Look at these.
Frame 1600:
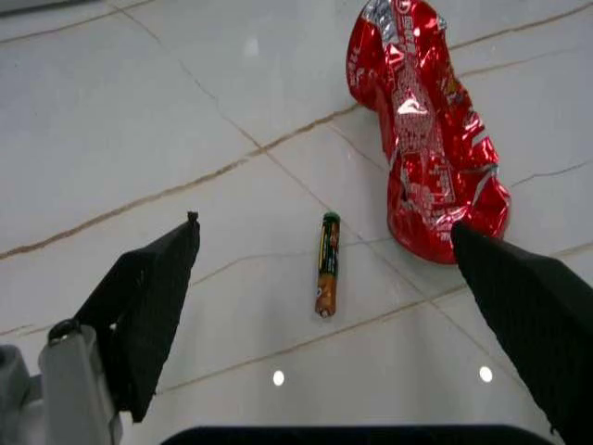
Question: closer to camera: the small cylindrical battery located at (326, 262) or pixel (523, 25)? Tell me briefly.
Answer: The small cylindrical battery located at (326, 262) sits closer.

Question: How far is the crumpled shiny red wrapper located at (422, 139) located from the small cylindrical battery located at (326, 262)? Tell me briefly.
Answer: About 61 mm, straight-line.

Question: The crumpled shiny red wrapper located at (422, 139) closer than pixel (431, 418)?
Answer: no

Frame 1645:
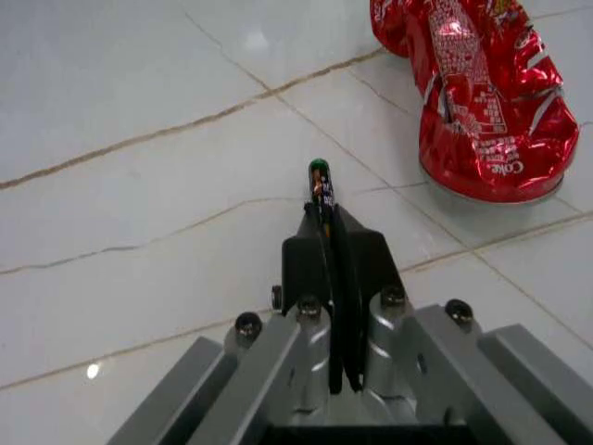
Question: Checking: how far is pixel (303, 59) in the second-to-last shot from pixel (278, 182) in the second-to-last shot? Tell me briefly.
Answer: I'd say 105 mm.

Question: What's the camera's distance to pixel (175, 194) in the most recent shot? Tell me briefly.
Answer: I'd estimate 159 mm.

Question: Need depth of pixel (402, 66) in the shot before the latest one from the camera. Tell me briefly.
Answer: Its depth is about 150 mm.

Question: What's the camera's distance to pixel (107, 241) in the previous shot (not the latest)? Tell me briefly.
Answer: Somewhere near 179 mm.

